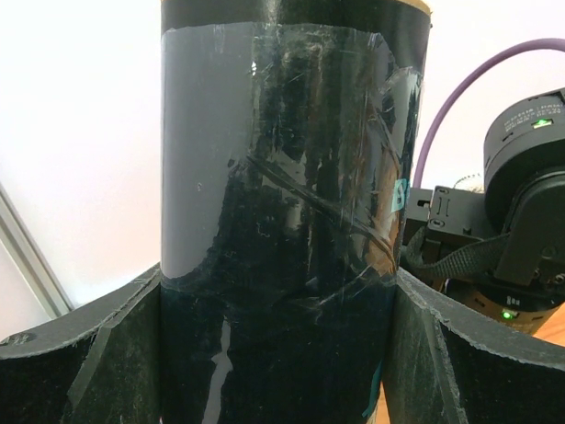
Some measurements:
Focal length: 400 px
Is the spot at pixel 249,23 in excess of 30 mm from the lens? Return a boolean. true
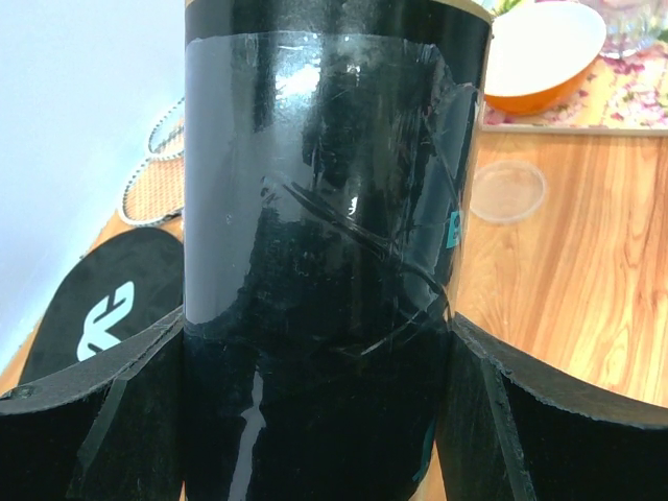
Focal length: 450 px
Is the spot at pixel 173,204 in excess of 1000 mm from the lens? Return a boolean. false
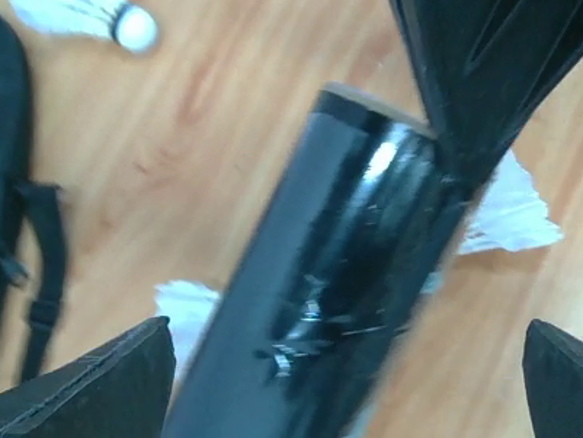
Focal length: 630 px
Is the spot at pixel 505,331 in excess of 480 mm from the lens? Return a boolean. false
